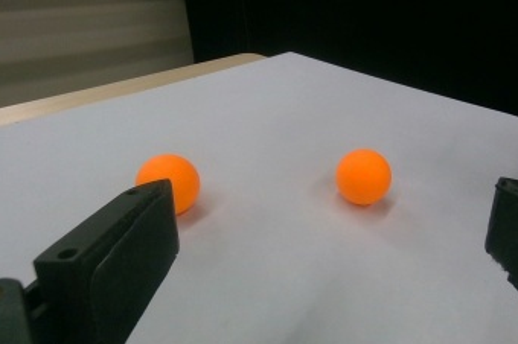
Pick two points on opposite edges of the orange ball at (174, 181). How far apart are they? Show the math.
Physical size ≈ 3.8 cm
Opposite edges: (147, 161), (196, 197)
Size in pixels = √((196 - 147)² + (197 - 161)²) = 61 px
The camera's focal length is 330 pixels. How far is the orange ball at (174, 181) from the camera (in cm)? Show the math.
Depth = focal length · physical size / size in pixels = 330 · 3.8 / 61 = 20.6 cm
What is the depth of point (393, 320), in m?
0.173
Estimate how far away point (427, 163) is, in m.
0.304
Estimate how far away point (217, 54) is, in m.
1.328
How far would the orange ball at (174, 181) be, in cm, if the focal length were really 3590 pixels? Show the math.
Depth = focal length · physical size / size in pixels = 3590 · 3.8 / 61 = 223.6 cm
